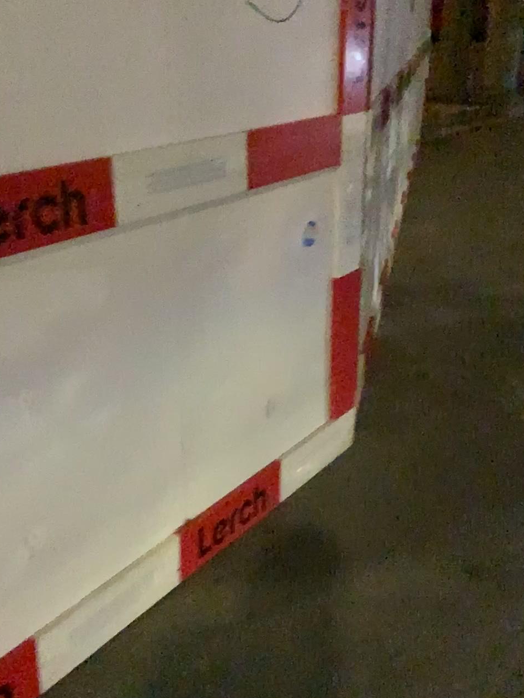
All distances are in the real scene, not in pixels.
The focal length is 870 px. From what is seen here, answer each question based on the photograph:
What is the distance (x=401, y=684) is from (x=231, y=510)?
2.04 feet

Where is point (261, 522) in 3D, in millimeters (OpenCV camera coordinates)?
(-2, 260, 1302)

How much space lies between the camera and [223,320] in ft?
4.28

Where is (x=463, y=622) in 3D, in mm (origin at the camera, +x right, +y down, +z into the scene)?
(371, 504, 1620)

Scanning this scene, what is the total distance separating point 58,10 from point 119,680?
1.21 m

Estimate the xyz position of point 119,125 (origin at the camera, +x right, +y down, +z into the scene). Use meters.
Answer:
(-0.25, -0.39, 1.52)

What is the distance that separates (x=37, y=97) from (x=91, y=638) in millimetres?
993

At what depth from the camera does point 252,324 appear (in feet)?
4.26

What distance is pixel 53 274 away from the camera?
5.65 ft

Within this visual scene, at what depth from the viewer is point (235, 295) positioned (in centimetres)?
131

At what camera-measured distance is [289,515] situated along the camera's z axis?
1317 millimetres

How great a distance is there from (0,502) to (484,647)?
923mm

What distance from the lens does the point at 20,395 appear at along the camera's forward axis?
1313 mm

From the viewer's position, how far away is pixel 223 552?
1294 mm

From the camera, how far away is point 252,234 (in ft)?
4.38

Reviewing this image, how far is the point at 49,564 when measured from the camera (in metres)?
1.23
